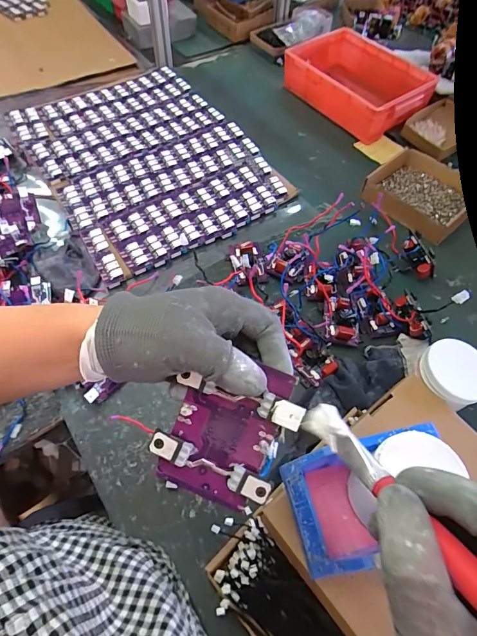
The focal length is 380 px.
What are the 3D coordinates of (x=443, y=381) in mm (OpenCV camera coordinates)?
(298, 93, 557)

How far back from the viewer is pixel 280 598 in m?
0.465

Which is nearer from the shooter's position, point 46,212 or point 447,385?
point 447,385

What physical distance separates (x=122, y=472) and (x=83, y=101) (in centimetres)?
101.0

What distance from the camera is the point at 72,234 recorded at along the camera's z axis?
0.807 m

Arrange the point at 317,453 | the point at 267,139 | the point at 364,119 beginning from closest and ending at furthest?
the point at 317,453 < the point at 364,119 < the point at 267,139

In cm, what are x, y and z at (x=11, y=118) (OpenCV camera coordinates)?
(-59.9, -52.6, 101.1)

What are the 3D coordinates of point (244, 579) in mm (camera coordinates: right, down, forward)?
(8, 323, 473)

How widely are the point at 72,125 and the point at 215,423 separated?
1031 millimetres

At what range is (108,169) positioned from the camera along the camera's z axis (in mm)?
916

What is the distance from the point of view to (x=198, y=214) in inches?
33.19

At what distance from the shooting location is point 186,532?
53.3 cm

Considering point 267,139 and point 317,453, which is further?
point 267,139

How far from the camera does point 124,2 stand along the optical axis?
4.220 feet

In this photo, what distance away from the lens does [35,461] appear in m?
0.958

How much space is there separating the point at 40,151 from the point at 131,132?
22.8 centimetres

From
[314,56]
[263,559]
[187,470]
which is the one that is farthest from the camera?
[314,56]

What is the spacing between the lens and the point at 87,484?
0.930m

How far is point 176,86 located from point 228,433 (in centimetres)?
114.9

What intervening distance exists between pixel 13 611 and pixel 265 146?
3.464 ft

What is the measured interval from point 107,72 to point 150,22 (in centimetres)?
20.1

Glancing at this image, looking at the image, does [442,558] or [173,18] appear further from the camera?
[173,18]

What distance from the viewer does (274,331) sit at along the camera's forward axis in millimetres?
259
